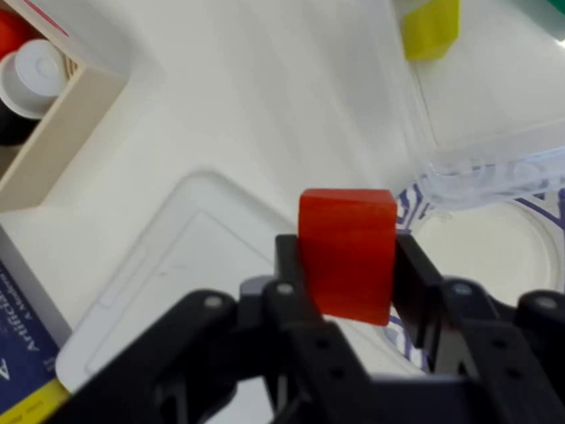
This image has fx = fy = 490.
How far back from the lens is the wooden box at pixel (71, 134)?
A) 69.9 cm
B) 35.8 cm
B
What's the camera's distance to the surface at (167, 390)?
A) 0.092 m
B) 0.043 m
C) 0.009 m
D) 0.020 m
A
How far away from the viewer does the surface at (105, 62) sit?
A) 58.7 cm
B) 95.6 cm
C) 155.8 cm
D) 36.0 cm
D
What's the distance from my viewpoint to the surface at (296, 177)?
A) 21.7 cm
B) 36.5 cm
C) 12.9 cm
B
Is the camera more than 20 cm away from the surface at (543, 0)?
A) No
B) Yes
B
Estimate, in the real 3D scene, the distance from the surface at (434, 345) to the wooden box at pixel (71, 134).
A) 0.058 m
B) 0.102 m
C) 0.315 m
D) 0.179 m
C
